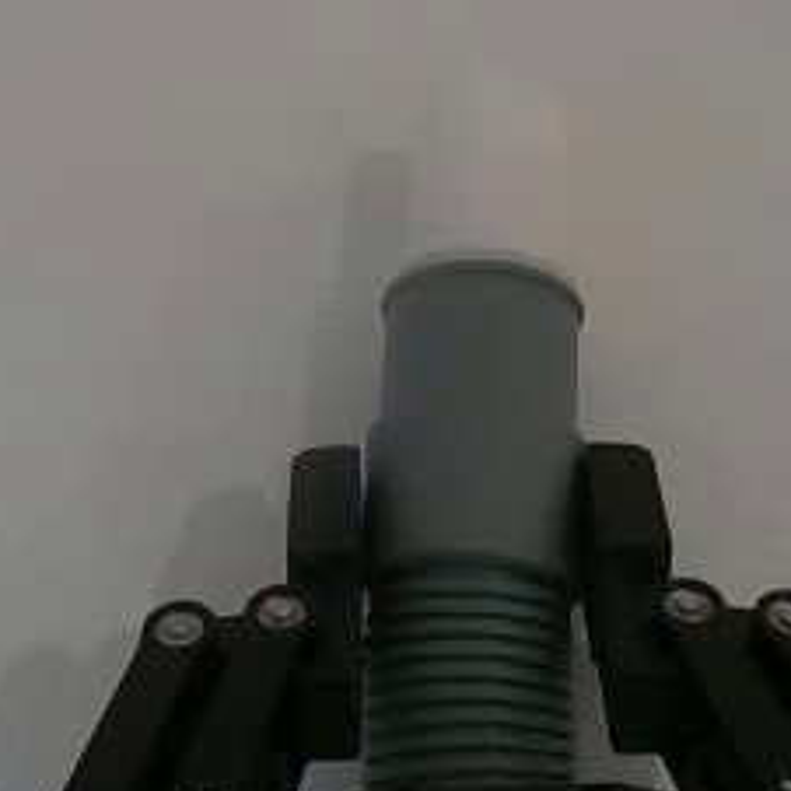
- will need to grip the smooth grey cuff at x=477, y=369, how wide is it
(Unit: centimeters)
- 2.4cm
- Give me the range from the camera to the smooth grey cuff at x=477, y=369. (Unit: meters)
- 0.168m
